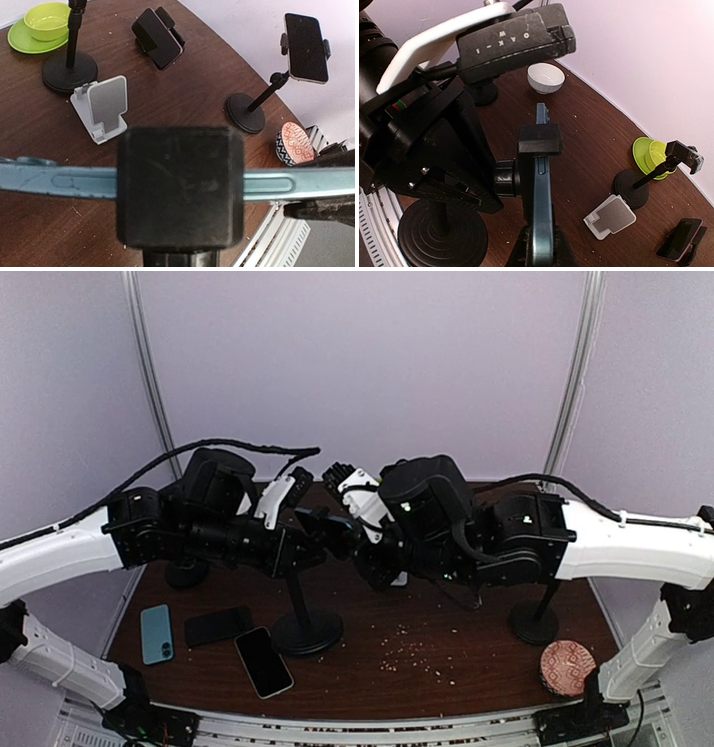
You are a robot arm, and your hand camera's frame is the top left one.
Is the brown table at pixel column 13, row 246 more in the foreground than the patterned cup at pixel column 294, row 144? Yes.
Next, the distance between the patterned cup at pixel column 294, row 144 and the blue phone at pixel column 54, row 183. Straight line: 58.5 centimeters.
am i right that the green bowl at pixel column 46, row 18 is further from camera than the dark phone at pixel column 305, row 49 Yes.
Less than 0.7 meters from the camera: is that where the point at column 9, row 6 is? Yes.
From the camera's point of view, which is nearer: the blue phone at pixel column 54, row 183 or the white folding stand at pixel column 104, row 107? It's the blue phone.
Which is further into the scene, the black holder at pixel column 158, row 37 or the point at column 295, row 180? My answer is the black holder at pixel column 158, row 37.
